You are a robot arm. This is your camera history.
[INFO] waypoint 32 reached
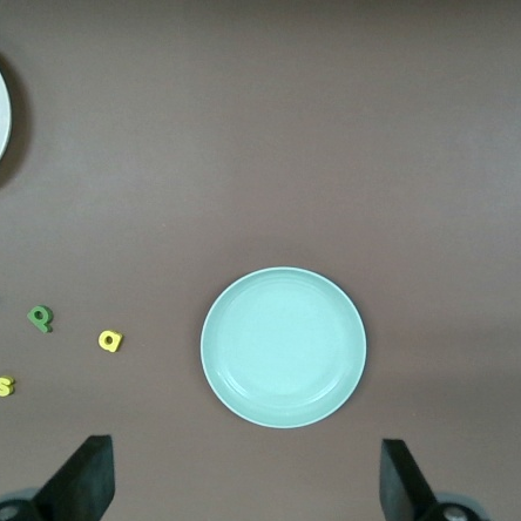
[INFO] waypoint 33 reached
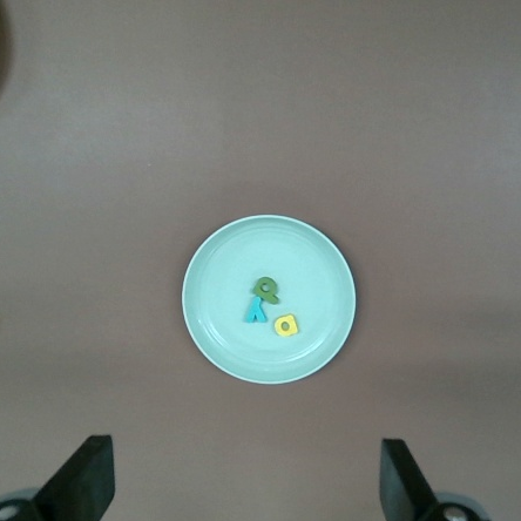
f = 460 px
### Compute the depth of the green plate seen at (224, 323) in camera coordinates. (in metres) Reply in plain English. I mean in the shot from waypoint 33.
I'd say 0.547 m.

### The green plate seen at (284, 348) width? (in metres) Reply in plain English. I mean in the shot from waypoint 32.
I'd put it at 0.199 m.

